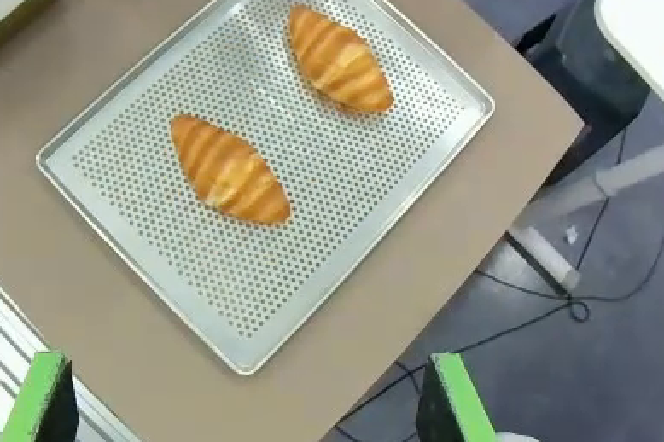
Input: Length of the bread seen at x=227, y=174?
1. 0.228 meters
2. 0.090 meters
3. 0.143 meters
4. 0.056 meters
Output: 3. 0.143 meters
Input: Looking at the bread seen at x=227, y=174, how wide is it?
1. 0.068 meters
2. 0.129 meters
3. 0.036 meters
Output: 1. 0.068 meters
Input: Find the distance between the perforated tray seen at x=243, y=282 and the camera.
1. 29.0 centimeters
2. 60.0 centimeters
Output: 2. 60.0 centimeters
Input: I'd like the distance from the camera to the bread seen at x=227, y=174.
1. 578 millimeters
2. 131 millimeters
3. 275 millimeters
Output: 1. 578 millimeters
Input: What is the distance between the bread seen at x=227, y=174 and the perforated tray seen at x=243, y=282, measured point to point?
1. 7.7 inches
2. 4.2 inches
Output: 2. 4.2 inches
